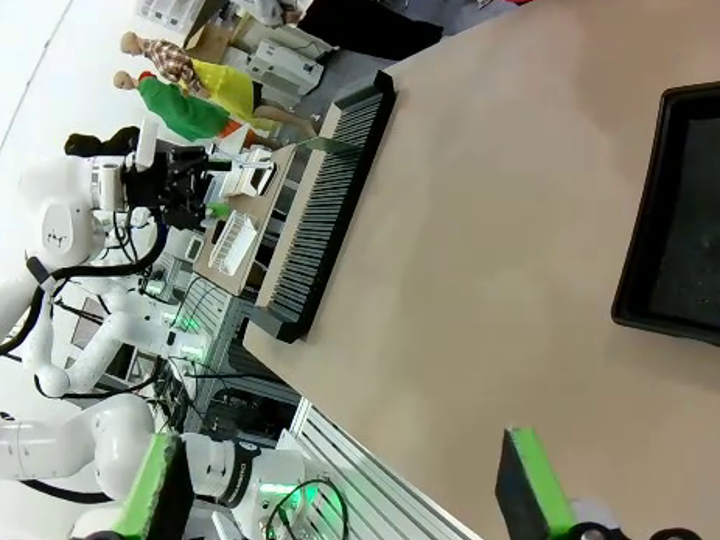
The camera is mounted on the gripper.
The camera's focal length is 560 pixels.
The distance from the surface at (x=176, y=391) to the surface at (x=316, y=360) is 61 in.
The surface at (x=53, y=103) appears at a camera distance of 168 in.
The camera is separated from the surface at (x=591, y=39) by 21 in.
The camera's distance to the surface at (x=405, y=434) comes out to 23 in.
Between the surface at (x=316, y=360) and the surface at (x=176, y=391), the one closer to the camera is the surface at (x=316, y=360).
